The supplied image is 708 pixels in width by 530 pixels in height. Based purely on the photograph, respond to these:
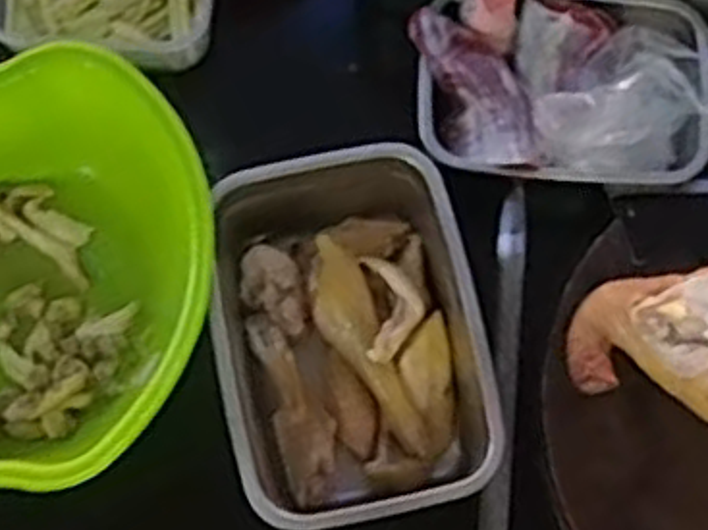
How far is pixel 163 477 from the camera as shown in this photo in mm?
897

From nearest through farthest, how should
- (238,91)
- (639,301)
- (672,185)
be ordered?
(639,301)
(672,185)
(238,91)

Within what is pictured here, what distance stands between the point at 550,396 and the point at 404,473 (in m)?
0.099

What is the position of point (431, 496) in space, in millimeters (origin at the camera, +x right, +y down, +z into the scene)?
(43, 129, 609)

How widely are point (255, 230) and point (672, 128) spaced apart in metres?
0.279

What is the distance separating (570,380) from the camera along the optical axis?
2.137 ft

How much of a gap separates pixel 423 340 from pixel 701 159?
0.211 meters

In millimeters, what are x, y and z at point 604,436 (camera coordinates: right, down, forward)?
(149, 102, 648)

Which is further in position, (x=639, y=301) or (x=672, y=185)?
(x=672, y=185)

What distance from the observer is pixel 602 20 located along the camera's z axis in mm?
703

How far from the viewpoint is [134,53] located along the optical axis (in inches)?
28.48

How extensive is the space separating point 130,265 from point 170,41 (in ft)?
0.511

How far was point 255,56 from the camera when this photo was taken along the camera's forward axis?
3.195 feet

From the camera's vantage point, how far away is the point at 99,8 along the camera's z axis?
747 mm

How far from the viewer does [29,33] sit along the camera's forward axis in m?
0.734

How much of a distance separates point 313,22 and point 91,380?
406 mm

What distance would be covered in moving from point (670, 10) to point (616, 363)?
0.234 metres

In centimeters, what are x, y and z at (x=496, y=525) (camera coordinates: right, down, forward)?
(8.6, 15.6, 65.7)

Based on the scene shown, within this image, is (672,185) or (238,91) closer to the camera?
(672,185)

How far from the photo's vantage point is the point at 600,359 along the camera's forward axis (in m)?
0.637

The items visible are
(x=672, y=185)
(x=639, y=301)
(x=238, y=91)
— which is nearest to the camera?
(x=639, y=301)

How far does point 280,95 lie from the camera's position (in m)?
0.987
